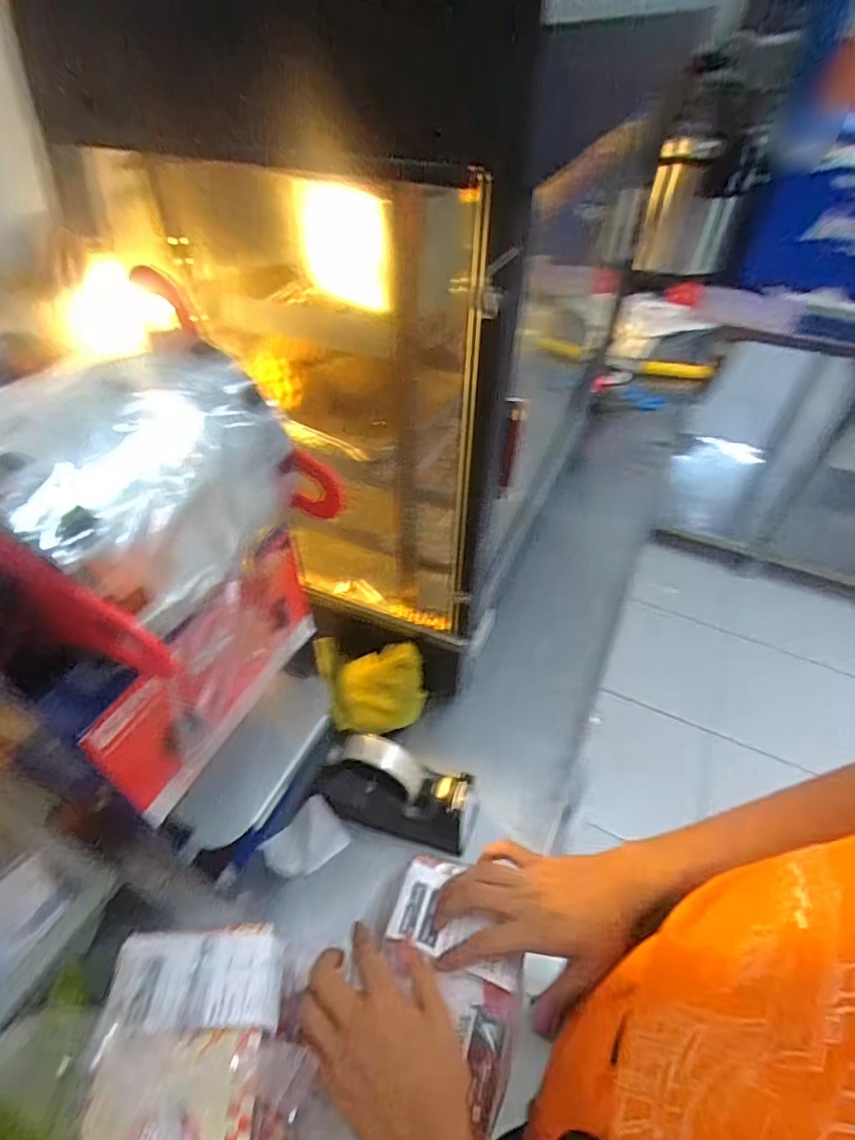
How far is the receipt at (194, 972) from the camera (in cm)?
40.8
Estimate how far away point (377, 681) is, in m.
0.62
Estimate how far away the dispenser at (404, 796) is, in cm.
57.0
